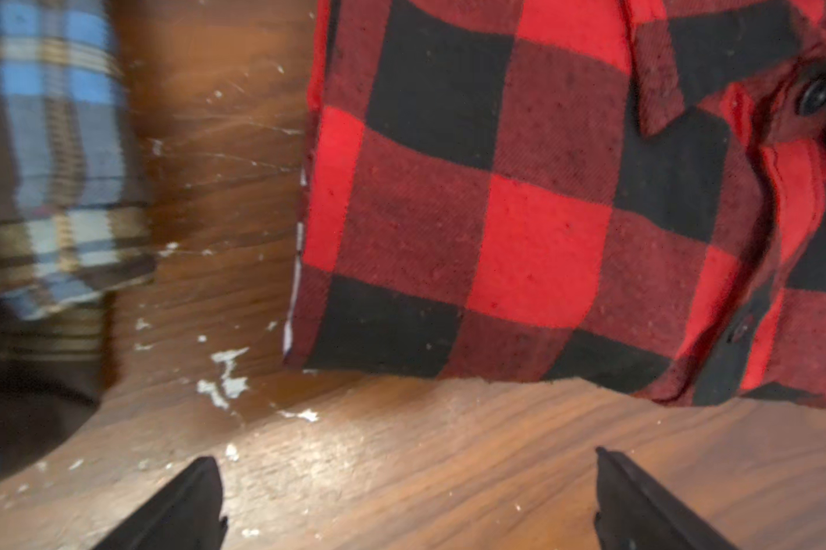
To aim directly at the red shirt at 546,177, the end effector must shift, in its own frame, up.
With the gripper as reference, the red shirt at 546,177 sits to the right.
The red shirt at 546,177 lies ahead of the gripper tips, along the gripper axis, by 60 mm.
